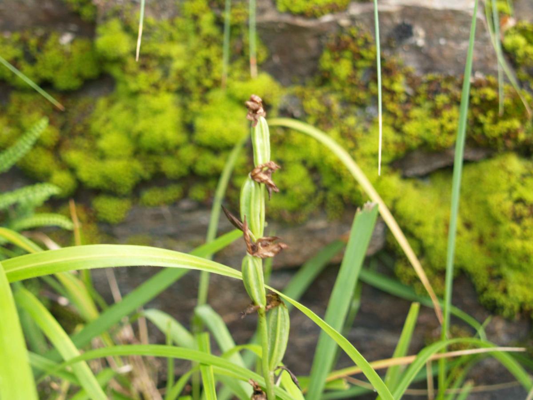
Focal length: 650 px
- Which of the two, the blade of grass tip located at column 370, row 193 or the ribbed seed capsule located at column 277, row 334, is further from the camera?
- My answer is the blade of grass tip.
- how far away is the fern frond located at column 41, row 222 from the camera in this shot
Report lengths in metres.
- Somewhere near 0.286 metres.
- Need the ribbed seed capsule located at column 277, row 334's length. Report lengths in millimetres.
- Best guess, 19 millimetres.
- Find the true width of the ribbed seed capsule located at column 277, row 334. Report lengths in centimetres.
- 0.6 centimetres or so.
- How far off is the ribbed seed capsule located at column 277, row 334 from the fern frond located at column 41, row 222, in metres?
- Roughly 0.146 metres in a straight line.
